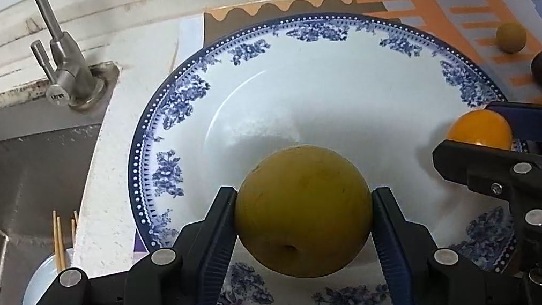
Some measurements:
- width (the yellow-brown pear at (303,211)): 0.045m.
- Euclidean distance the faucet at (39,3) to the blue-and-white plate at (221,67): 0.151m.
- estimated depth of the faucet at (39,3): 0.172m.
